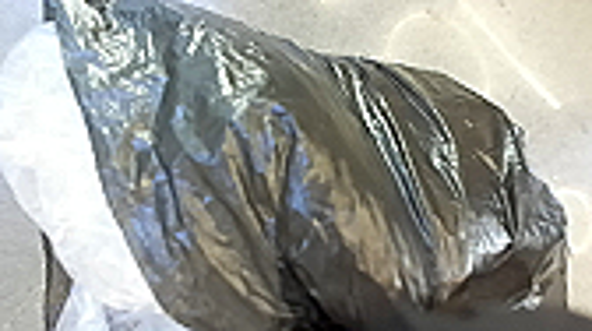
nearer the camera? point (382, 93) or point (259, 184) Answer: Point (259, 184).
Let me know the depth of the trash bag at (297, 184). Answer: 11.9 cm.
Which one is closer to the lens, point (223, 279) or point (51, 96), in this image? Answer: Point (223, 279).
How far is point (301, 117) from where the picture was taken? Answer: 12.7 cm.
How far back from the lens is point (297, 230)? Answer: 11.7 cm.
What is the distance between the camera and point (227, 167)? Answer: 12.0 cm.
